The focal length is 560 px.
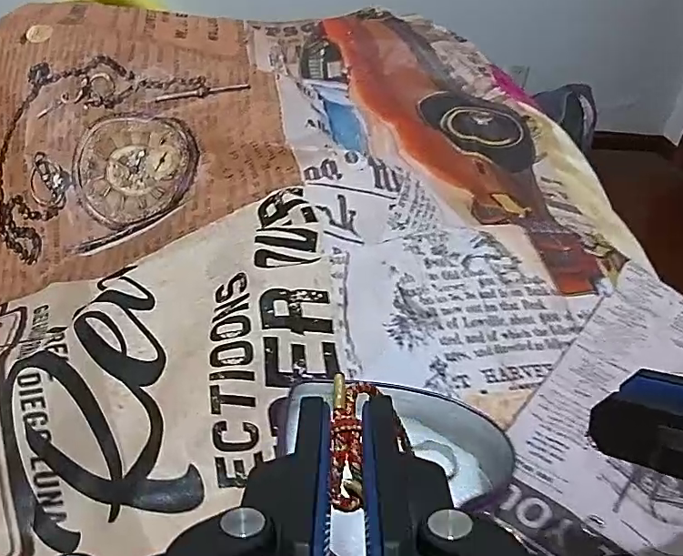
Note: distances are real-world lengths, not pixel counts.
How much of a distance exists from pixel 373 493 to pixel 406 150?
0.56m

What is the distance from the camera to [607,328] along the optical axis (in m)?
0.34

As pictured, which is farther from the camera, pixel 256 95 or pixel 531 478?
pixel 256 95

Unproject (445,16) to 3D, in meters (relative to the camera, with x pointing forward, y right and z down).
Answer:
(1.462, 0.296, -0.748)

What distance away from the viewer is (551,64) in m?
1.66

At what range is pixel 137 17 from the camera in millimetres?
662

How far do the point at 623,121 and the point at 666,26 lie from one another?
1.397 ft

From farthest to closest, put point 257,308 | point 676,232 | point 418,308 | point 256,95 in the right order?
point 676,232
point 256,95
point 418,308
point 257,308

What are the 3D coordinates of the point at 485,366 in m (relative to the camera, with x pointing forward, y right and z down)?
(0.299, 0.079, 0.049)

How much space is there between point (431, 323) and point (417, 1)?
135.7 cm

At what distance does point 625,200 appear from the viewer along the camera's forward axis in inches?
67.37

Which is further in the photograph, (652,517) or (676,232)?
(676,232)

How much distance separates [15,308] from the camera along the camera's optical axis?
1.316ft

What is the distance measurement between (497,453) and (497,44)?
1613 mm

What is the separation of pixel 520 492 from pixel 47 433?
226mm

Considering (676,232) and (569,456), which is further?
(676,232)

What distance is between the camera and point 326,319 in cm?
31.0

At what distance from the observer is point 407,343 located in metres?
0.31

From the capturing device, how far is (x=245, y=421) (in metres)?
0.26

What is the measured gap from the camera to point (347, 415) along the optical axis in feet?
0.46

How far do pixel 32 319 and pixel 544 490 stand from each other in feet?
1.17

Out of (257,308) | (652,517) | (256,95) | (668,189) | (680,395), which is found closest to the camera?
(680,395)

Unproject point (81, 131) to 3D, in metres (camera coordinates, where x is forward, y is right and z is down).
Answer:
(0.501, -0.259, -0.145)
